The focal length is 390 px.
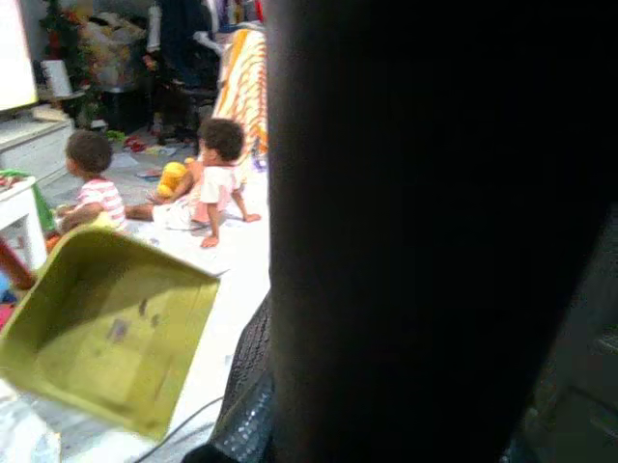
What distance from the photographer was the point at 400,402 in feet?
0.241

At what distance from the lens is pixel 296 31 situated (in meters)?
0.065

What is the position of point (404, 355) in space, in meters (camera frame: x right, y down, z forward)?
(0.017, 0.023, 0.071)

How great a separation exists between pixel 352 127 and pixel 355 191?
0.035 ft

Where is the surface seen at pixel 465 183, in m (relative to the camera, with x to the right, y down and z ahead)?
(0.026, -0.007, 0.064)

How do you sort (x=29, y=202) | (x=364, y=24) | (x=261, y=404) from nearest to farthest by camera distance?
(x=364, y=24)
(x=261, y=404)
(x=29, y=202)

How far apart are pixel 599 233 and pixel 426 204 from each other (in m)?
0.030

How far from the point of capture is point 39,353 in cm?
58.0

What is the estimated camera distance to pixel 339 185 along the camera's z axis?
6.7cm

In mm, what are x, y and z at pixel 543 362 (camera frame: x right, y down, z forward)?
(44, 25, 73)

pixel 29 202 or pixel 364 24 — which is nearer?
pixel 364 24

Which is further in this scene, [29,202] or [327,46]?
[29,202]

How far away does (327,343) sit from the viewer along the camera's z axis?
0.074 m

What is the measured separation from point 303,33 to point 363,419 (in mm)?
71

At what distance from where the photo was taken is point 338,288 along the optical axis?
0.071 m

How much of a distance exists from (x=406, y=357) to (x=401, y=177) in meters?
0.033

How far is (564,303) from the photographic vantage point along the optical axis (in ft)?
0.227

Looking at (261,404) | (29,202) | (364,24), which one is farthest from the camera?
(29,202)

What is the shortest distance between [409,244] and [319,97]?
0.096 feet

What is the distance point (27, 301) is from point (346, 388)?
573 mm

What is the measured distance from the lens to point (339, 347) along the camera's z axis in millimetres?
74

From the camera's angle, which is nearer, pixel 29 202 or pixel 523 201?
pixel 523 201

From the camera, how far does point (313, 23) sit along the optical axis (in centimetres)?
6.4
